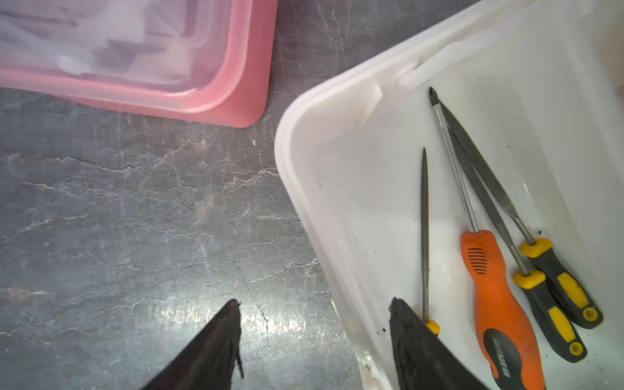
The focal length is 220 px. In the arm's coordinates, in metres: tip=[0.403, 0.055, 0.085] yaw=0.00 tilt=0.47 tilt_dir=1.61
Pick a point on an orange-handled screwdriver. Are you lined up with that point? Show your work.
Orange-handled screwdriver: at (505, 335)
Where the gripper would land: (315, 263)
Gap right in the picture ≈ 0.120 m
Gap up in the picture ≈ -0.033 m
Picture right, in the arm's axes = (cos(yaw), sin(yaw)) = (cos(0.00), sin(0.00)) = (1.000, 0.000)
Picture up, in the arm's axes = (-sin(yaw), cos(yaw)) = (0.000, 1.000)
Move = gap right × picture right + gap up × picture up = 0.120 × (1.000, 0.000) + (-0.033) × (0.000, 1.000) = (0.120, -0.033) m
New position = tip + move = (0.403, 0.055) + (0.120, -0.033) = (0.523, 0.022) m
Distance to move = √(0.120² + (-0.033)²) = 0.124 m
Lined up (within 0.02 m)? 0.124 ≥ 0.02, so no
